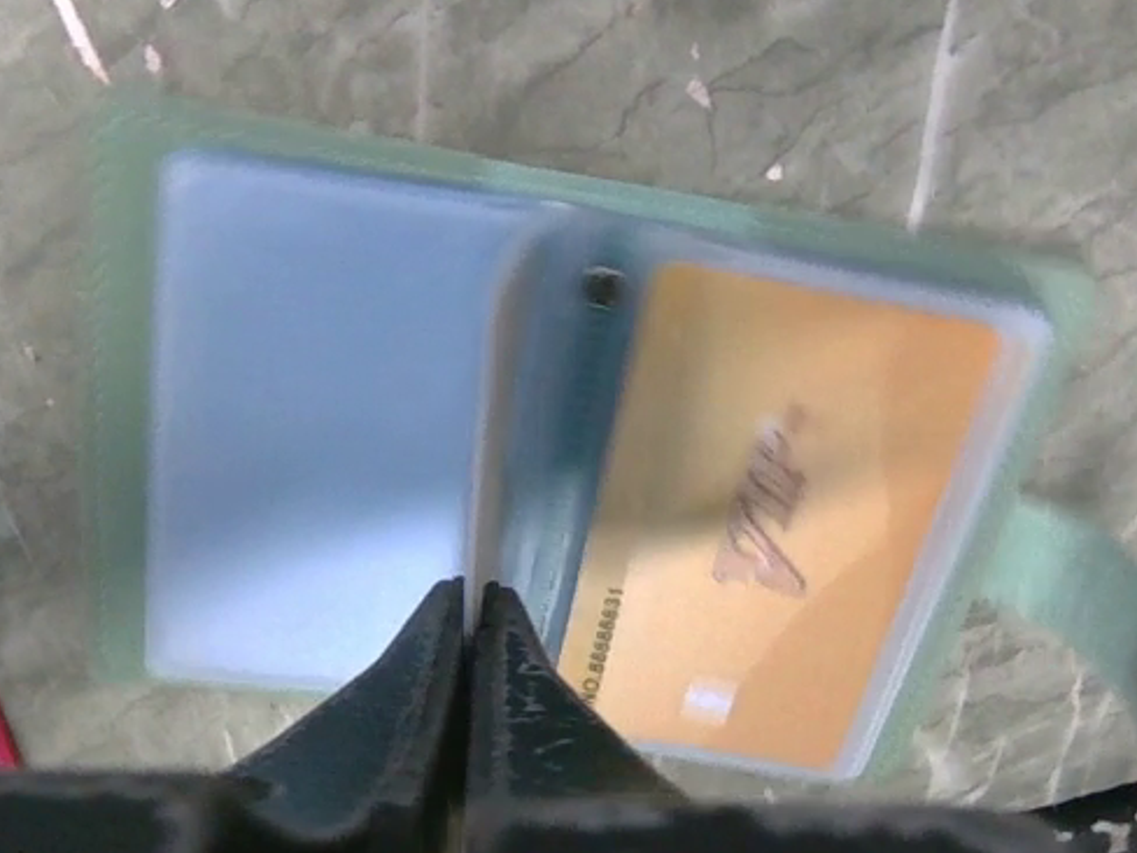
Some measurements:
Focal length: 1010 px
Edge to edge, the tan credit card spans 5 centimeters.
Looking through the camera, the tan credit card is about 16 centimeters away.
